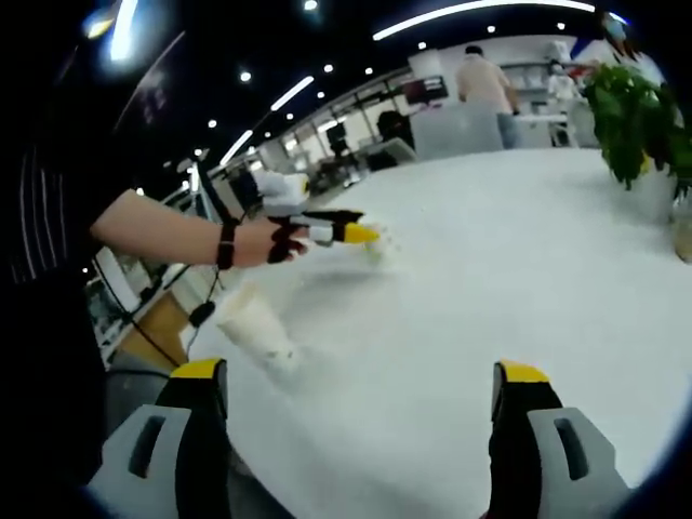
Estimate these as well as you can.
<question>Say whether the bare table located at 519,260 is located less than 40 centimetres from the camera that shot this. Return a boolean.</question>
<answer>True</answer>
<question>What's the length of the vector from point 393,302 to the bare table located at 519,260 (cm)?</question>
<answer>19.4 centimetres.</answer>
<question>depth check: point 231,145 vs point 519,288, which is farther</question>
<answer>Point 231,145.</answer>
<question>depth check: point 275,334 vs point 528,322, which is farther</question>
<answer>Point 275,334.</answer>
<question>Which lies at a shorter distance from the camera: point 421,75 or point 393,302?</question>
<answer>Point 393,302.</answer>
<question>I'd like the distance from the camera to point 351,114. In cm, please.</question>
<answer>483.4 centimetres.</answer>
<question>Using depth, how far is point 351,114 from point 421,75 (cm)?</question>
<answer>201.0 centimetres.</answer>
